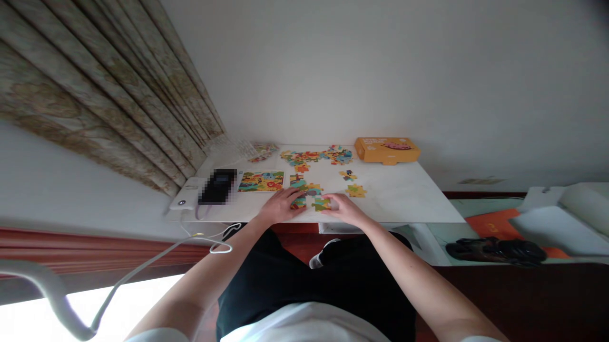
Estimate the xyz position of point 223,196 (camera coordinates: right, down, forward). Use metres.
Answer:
(-0.267, 0.114, 0.502)

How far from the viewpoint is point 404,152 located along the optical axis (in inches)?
24.01

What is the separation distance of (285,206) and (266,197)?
0.10m

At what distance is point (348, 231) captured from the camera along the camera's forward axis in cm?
80.4

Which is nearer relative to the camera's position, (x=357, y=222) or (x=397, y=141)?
(x=357, y=222)

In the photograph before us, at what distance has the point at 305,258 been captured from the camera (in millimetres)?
1010

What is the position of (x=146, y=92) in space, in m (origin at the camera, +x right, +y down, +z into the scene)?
(-0.354, -0.240, 0.338)

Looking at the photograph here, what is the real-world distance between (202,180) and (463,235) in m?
1.13

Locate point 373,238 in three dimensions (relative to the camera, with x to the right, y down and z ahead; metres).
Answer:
(0.175, 0.216, 0.361)

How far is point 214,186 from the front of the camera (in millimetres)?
528

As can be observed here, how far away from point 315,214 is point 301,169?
0.24m

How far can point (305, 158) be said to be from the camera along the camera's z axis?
634mm

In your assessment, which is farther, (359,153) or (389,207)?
(359,153)

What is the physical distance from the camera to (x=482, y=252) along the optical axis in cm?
50.5

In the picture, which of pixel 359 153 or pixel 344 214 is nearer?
pixel 344 214

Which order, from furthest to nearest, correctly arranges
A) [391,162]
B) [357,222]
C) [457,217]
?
[391,162], [457,217], [357,222]

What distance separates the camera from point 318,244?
106.6 cm

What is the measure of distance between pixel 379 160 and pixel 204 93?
0.71 m

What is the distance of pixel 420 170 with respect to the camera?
60.7 centimetres

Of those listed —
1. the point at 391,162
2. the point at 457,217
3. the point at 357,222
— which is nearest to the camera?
the point at 357,222

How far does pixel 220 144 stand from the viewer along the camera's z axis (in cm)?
55.8

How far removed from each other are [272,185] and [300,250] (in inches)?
33.22

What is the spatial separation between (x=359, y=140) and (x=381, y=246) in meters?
0.51
